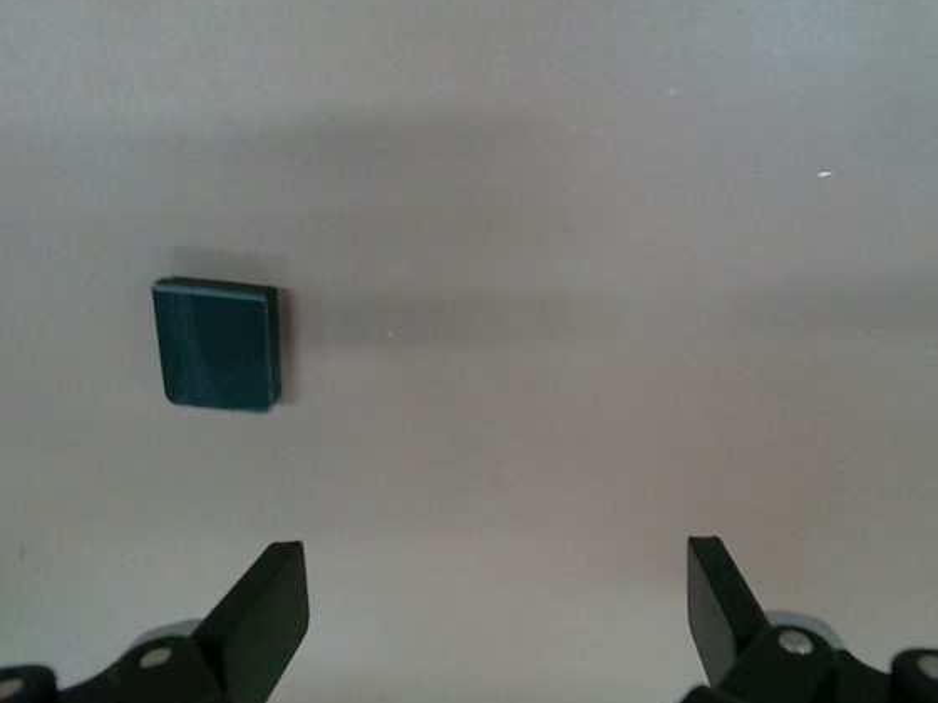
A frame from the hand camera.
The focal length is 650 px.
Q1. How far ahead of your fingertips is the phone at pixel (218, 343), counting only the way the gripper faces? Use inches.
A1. 9.5

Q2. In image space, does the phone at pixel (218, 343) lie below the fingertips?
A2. no

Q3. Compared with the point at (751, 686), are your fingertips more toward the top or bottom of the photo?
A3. top

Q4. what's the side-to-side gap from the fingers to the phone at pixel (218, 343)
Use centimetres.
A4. left 18.7

